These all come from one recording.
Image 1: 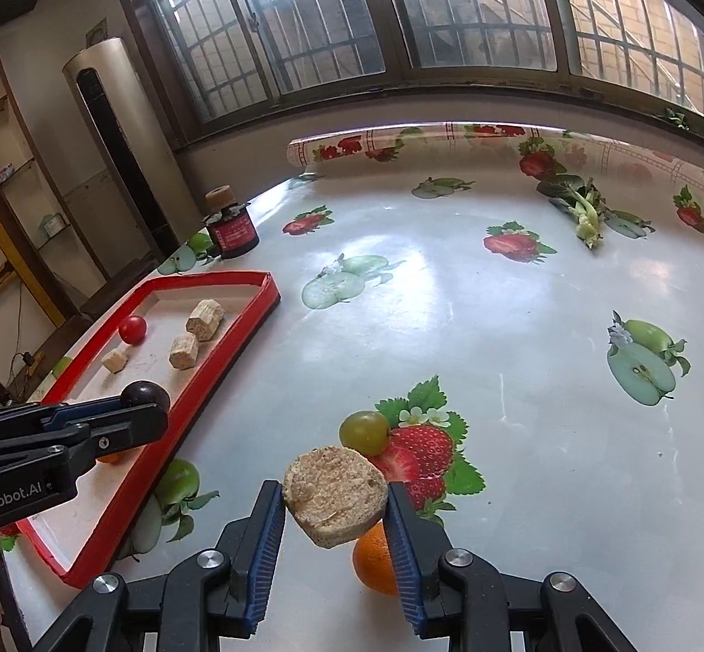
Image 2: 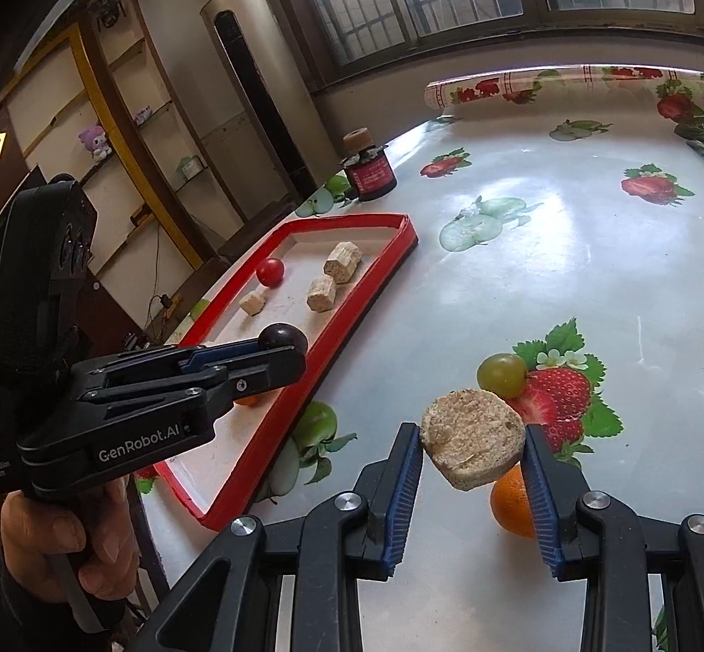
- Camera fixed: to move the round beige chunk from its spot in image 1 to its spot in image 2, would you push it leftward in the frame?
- no
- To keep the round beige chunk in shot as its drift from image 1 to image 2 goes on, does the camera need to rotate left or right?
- right
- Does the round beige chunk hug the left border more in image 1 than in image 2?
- yes
